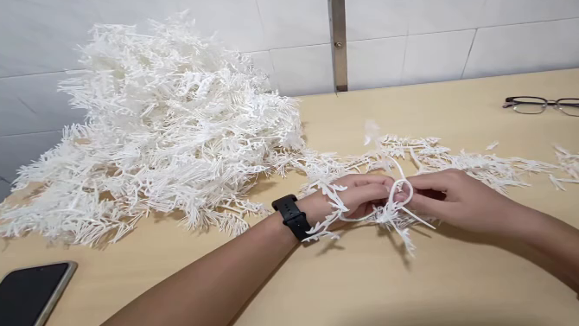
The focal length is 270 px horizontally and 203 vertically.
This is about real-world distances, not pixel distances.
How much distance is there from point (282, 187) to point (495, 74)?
641 millimetres

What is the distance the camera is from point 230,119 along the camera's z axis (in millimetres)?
368

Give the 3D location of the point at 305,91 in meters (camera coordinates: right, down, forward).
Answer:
(0.039, -0.234, 0.641)

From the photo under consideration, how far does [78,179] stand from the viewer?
16.26 inches

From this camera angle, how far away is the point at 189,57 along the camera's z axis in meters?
0.34

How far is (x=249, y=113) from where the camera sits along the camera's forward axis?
380 mm

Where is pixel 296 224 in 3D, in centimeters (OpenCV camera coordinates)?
(0.9, 8.4, 32.2)

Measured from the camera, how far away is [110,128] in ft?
1.28

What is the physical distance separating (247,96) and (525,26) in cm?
64.9

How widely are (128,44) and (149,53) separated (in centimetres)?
7.7

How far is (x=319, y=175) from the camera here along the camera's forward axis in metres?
0.40

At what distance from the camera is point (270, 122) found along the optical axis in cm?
37.9

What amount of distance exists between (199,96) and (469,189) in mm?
332

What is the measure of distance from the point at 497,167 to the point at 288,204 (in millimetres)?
313

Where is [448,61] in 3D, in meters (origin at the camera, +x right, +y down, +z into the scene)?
(0.374, -0.313, 0.569)

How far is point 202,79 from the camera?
1.113ft

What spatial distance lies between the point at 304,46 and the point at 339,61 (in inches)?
3.58

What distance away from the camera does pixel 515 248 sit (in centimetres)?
28.5
